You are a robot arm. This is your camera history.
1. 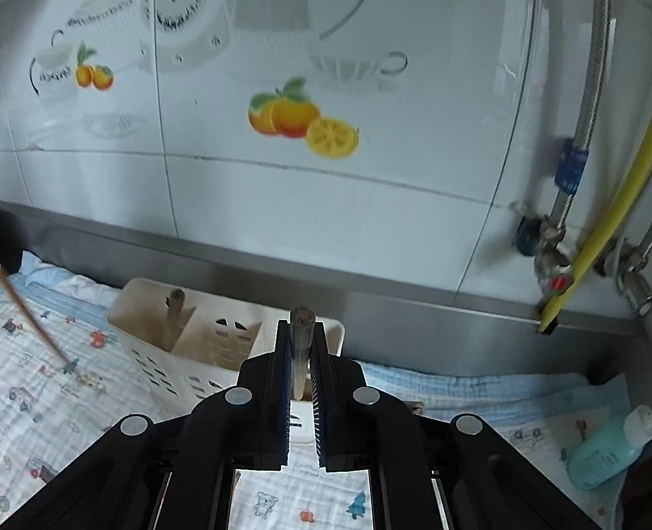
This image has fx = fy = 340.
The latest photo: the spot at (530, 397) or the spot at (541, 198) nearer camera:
the spot at (541, 198)
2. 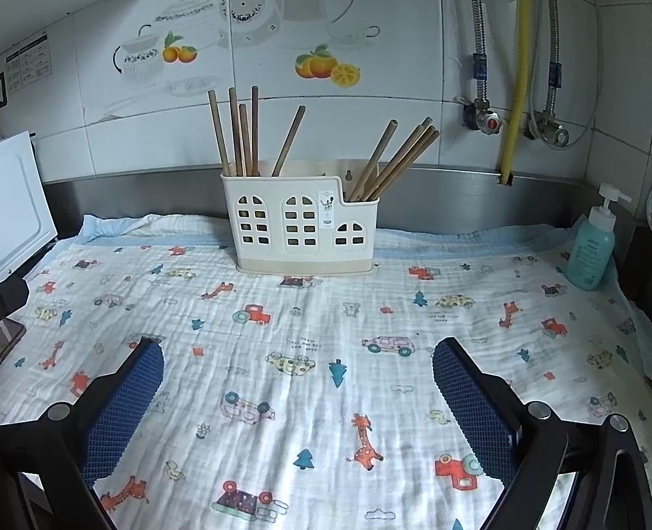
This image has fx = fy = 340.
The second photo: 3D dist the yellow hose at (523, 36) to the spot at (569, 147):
0.23 m
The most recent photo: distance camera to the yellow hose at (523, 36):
0.35 m
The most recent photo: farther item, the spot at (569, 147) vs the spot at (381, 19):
the spot at (569, 147)
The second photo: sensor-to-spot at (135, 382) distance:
0.09 m
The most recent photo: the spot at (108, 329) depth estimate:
0.35 m
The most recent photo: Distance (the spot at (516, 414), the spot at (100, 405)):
0.11 m
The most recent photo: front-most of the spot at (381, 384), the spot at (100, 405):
the spot at (100, 405)
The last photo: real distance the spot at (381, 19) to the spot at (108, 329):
0.58 m
